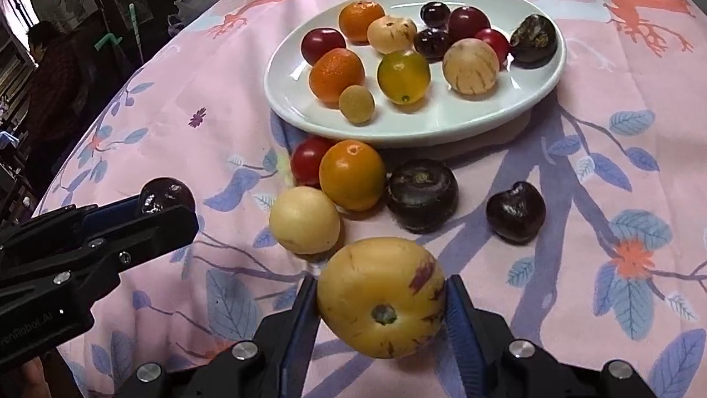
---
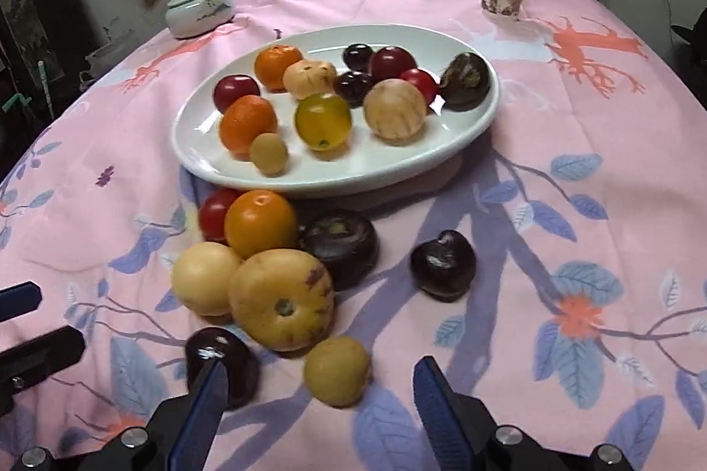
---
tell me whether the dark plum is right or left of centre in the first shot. right
